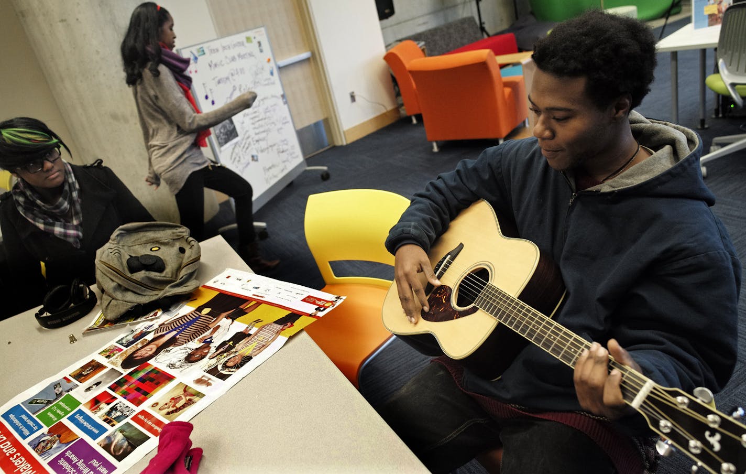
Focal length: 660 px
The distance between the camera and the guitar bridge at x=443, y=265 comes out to 1.6 m.
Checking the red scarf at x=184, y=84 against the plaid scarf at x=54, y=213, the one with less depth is the plaid scarf.
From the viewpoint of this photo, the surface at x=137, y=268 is 1.8 m away.
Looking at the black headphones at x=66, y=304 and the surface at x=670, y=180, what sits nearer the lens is the surface at x=670, y=180.
